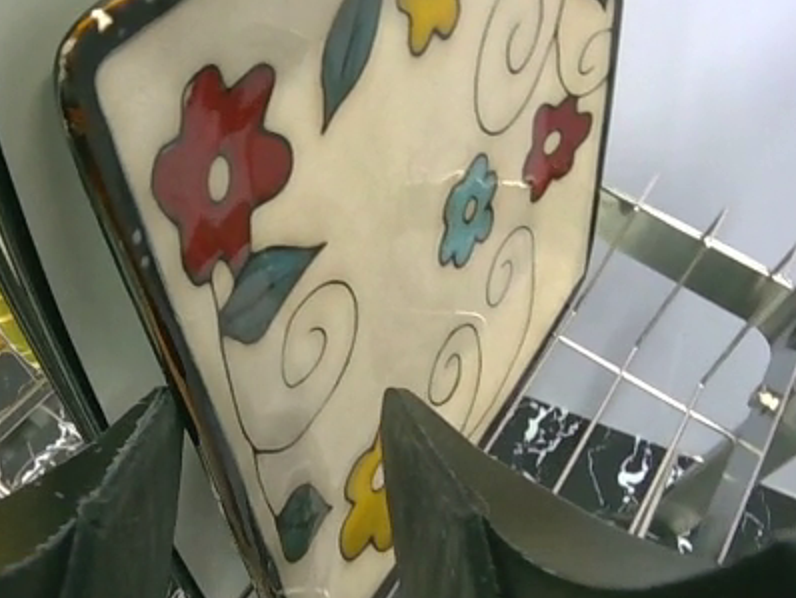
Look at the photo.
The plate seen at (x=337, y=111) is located 5.8 centimetres from the end effector's fingertips.
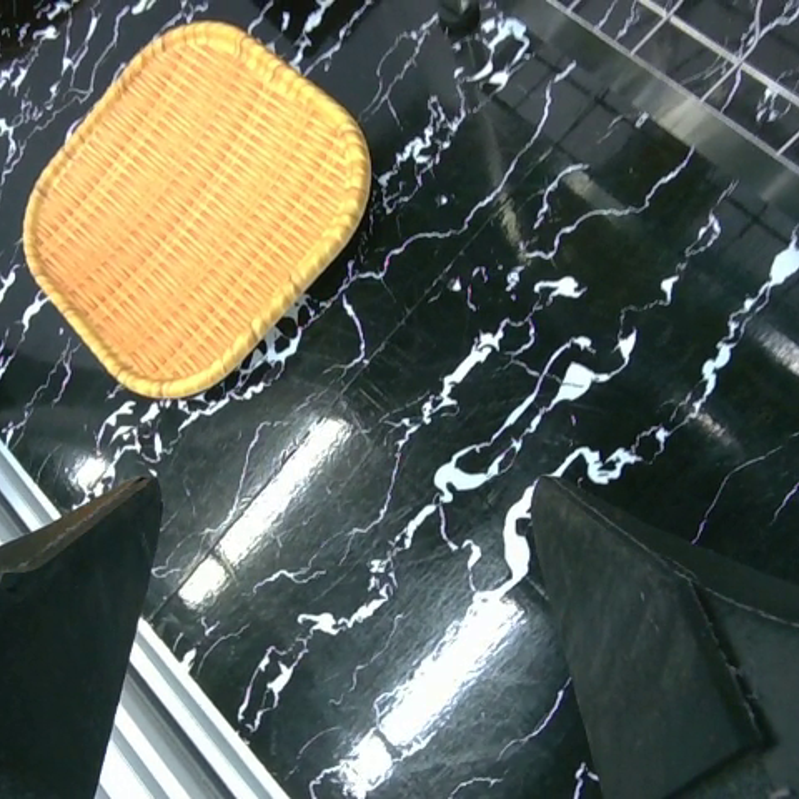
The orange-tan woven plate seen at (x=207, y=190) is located 30.4 centimetres from the end effector's fingertips.
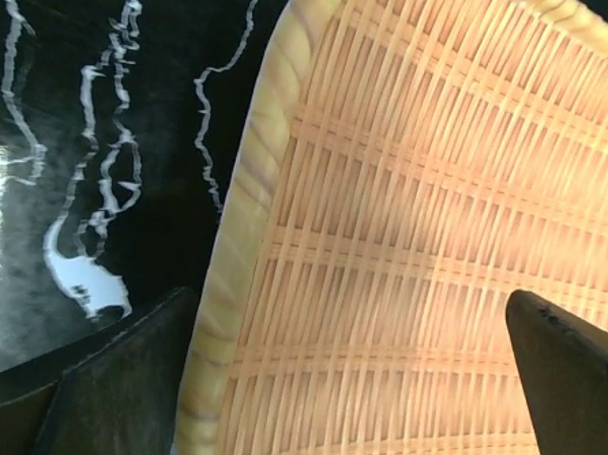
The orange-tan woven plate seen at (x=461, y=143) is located 7.5 centimetres from the end effector's fingertips.
